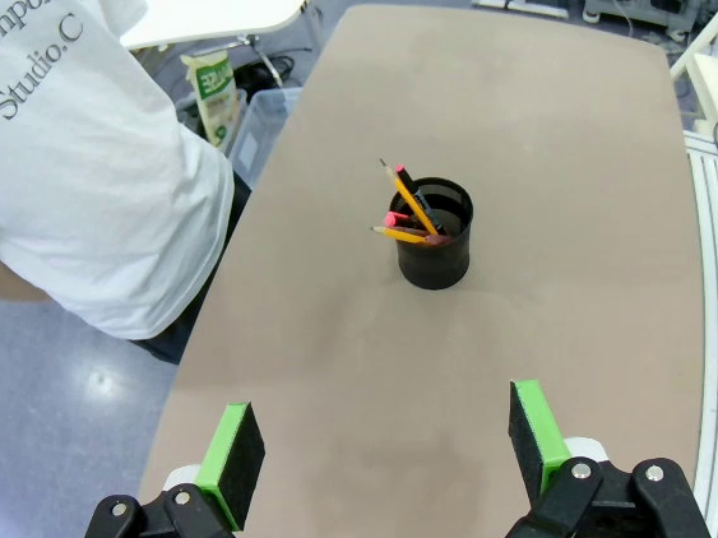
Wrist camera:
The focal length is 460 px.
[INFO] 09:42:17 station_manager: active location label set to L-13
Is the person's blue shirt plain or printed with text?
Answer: The shirt is white rather than blue, and it has dark text printed on it.
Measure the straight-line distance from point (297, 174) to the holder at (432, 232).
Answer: It's about 10.2 inches.
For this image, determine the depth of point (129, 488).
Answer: About 55.3 inches from the camera.
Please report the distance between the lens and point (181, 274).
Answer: That's 26.1 inches.
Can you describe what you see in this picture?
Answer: A black mesh cup with pencils and pens stands on a beige table, with a person in a white shirt at the left and green-and-black gripper fingers at the bottom.
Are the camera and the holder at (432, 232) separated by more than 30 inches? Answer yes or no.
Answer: no
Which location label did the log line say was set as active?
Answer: The active location label was set to L-13.
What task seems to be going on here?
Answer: Possibly handling a cup of pencils and pens
